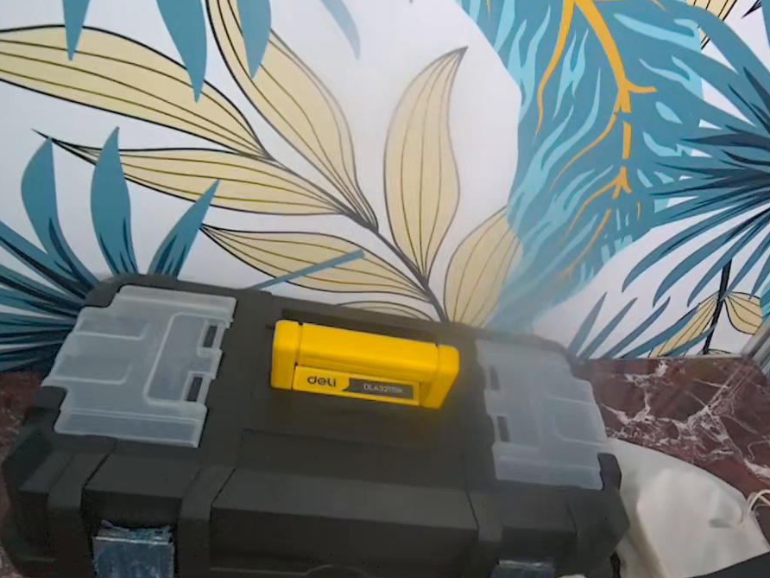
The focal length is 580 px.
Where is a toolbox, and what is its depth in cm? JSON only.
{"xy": [272, 460], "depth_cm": 36.2}
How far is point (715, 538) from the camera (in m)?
0.573
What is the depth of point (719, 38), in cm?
56.7
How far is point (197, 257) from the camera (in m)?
0.547
